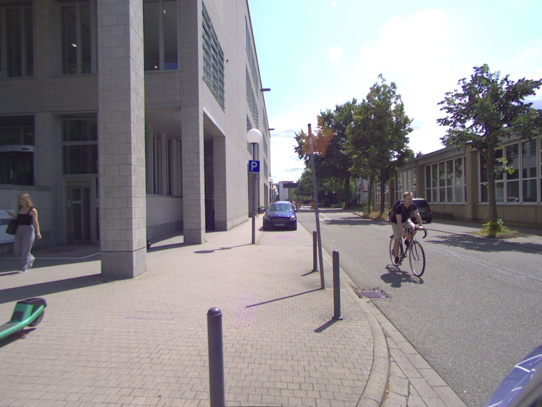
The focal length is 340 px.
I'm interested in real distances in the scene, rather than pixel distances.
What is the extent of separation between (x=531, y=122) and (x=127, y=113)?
47.0ft

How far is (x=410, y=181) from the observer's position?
3663cm

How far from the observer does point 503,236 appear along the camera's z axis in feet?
42.8

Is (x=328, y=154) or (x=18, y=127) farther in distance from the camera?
(x=328, y=154)

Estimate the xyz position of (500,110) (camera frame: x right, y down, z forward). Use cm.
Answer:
(849, -333, 1286)

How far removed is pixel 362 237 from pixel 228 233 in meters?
6.02

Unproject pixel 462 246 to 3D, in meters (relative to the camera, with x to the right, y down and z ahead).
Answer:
(5.93, 1.27, 10.72)

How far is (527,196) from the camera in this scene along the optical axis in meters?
17.5

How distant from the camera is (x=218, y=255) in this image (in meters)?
9.13

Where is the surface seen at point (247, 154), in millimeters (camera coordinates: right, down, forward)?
(-2051, -4096, 29029)

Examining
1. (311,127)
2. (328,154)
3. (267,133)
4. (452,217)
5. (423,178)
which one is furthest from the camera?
(267,133)

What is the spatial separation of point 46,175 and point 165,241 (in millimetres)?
4921

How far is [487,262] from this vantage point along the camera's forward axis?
800cm

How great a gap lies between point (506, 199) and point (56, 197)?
21628 mm

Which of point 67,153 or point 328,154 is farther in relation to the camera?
point 328,154

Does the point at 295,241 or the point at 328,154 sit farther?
the point at 328,154

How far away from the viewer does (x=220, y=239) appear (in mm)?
12788

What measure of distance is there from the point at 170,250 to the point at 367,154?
72.1 ft

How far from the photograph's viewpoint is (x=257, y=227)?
768 inches

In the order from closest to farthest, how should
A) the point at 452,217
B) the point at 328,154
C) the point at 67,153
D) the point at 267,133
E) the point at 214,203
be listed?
the point at 67,153 → the point at 214,203 → the point at 452,217 → the point at 328,154 → the point at 267,133

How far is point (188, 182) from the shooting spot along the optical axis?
38.5 feet

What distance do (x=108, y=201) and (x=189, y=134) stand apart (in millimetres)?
5884

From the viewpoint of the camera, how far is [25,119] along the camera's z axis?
1247 cm
